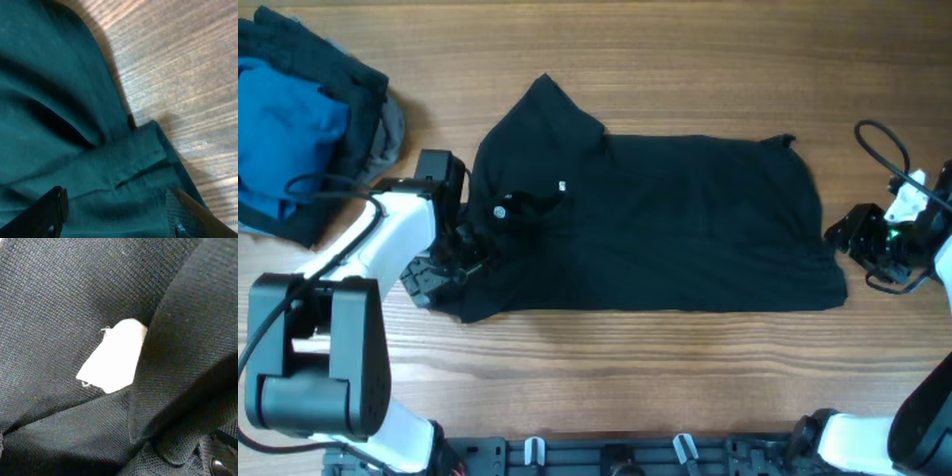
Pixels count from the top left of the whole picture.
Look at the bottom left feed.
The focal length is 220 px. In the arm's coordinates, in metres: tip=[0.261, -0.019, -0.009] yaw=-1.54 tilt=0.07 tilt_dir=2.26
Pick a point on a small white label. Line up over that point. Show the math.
Small white label: at (114, 362)
Spot straight below the gripper: (100, 424)
Error right in the picture ~ 0.006 m
Error up in the picture ~ 0.033 m
Picture right, in the arm's axes = (cos(yaw), sin(yaw)) = (cos(-1.54), sin(-1.54)) = (0.031, -1.000)
Picture up, in the arm's axes = (-sin(yaw), cos(yaw)) = (1.000, 0.031)
Move = error right * picture right + error up * picture up = 0.006 * (0.031, -1.000) + 0.033 * (1.000, 0.031) = (0.033, -0.005) m
New position = tip + move = (0.261, -0.019) + (0.033, -0.005) = (0.294, -0.024) m
Length of the move = sqrt(0.033**2 + (-0.005)**2) = 0.033 m
Lined up before the move (within 0.02 m)? 0.033 >= 0.02, so no
